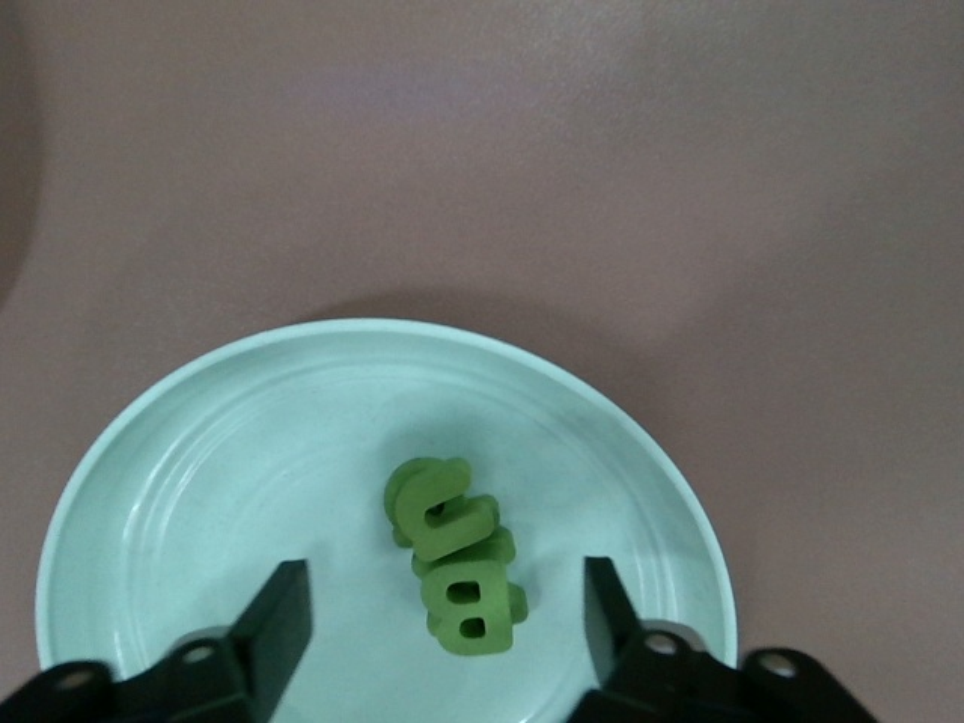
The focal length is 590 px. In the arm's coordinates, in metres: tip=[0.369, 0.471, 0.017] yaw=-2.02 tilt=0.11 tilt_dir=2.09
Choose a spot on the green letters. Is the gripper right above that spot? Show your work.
Green letters: at (457, 573)
Going straight down, the gripper lands at: (446, 575)
Error right in the image ≈ 0.003 m
Error up in the image ≈ 0.000 m
Image right, in the arm's axes = (cos(yaw), sin(yaw)) = (cos(-2.02), sin(-2.02)) = (-0.434, -0.901)
Image up, in the arm's axes = (-sin(yaw), cos(yaw)) = (0.901, -0.434)
Move = error right × image right + error up × image up = 0.003 × (-0.434, -0.901) + 0.000 × (0.901, -0.434) = (-0.001, -0.003) m
Target = tip + move = (0.369, 0.471) + (-0.001, -0.003) = (0.368, 0.468) m
Distance to move = √((-0.001)² + (-0.003)²) = 0.003 m
Lined up (within 0.02 m)? 0.003 < 0.02, so yes
